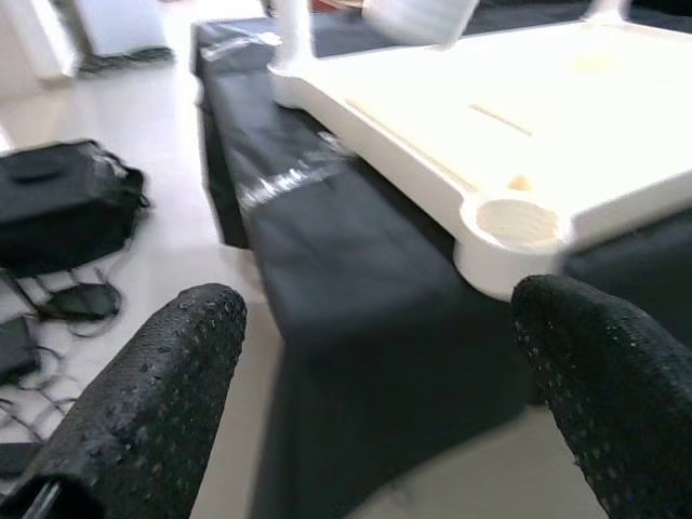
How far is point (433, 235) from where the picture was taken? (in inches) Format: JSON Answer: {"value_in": 11.2}
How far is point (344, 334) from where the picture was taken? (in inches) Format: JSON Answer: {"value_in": 8.7}
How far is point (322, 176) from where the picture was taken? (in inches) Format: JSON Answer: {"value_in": 13.5}
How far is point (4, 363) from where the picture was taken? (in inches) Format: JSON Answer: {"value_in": 41.3}
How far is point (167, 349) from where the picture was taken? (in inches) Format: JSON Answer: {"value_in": 2.7}
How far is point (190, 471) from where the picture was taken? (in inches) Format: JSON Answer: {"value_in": 2.7}
